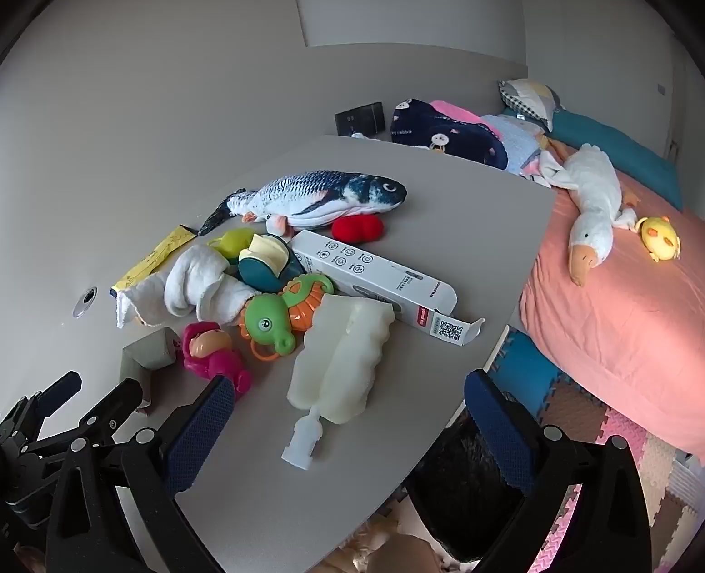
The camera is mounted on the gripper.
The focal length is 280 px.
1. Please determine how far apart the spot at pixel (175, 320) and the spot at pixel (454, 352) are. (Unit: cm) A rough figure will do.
25
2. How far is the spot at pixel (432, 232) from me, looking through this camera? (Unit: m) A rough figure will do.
0.27
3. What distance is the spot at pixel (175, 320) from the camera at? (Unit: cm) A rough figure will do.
23
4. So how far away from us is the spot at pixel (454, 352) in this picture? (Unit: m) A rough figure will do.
0.18
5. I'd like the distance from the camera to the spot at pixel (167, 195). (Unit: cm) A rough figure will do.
38
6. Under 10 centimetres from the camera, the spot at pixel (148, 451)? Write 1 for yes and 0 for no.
1
